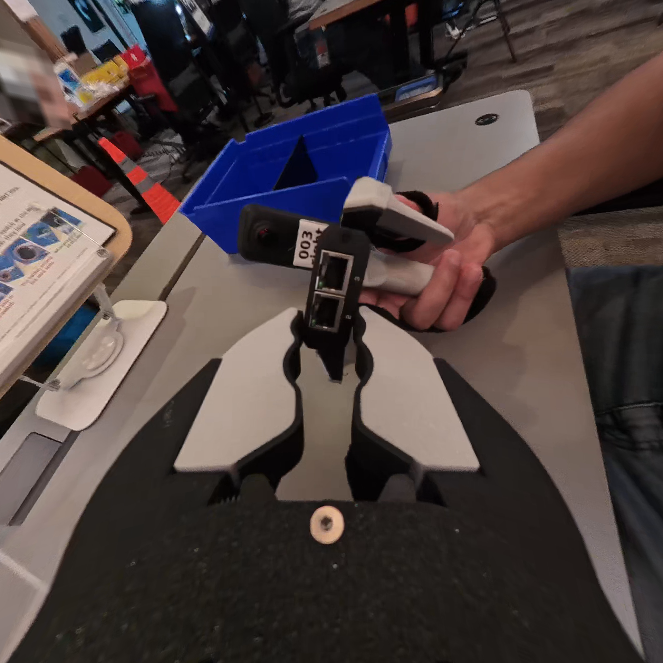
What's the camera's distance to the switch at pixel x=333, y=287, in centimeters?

11.4 centimeters

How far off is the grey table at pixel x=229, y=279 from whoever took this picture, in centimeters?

46.5 centimeters

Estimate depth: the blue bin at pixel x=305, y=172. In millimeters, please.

495 millimeters

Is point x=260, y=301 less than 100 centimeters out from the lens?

yes

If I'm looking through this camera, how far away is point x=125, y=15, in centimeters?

440.0 centimeters

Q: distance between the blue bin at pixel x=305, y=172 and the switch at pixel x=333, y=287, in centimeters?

46.6 centimeters

